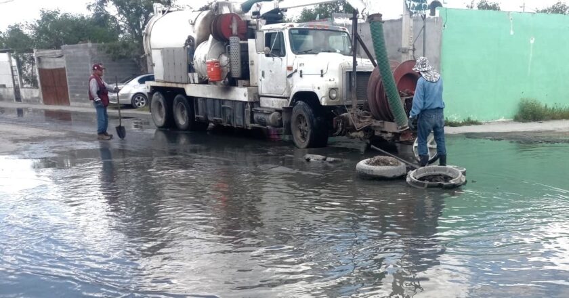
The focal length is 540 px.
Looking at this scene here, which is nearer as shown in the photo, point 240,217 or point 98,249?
point 98,249

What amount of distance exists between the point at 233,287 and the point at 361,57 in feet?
26.5

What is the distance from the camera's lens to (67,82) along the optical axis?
27641 mm

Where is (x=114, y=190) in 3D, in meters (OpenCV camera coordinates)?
(-2.56, 0.63, 8.12)

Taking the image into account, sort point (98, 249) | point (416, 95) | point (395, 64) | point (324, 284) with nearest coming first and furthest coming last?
point (324, 284) < point (98, 249) < point (416, 95) < point (395, 64)

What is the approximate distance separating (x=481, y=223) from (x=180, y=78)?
10751 millimetres

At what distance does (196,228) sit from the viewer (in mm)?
6102

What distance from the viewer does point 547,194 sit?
712 cm

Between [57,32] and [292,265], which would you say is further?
[57,32]

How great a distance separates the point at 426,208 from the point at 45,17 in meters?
33.4

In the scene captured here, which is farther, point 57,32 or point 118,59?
point 57,32

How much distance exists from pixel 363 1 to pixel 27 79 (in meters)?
27.6

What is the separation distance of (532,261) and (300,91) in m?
7.21

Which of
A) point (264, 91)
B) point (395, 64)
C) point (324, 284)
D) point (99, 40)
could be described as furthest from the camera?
point (99, 40)

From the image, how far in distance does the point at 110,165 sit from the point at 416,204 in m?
5.99

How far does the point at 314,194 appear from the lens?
7.53 meters

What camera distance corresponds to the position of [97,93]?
44.0ft

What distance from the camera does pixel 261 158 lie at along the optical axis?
1070 cm

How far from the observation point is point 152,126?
17.2m

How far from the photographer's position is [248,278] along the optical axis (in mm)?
4641

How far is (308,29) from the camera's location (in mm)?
11711

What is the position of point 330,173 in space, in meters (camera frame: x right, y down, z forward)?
(0.76, 0.41, 8.92)

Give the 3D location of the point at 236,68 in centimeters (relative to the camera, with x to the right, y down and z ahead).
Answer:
(-114, -193, 1289)
